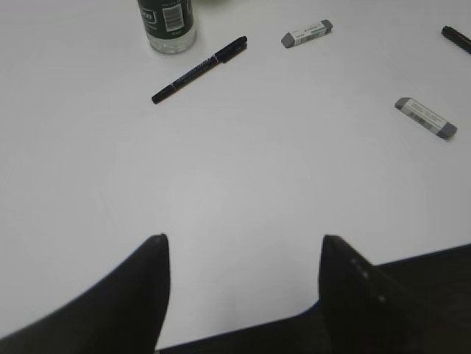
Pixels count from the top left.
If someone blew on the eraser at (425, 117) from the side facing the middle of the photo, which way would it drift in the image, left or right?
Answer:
Right.
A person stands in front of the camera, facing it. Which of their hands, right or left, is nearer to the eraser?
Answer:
Left.
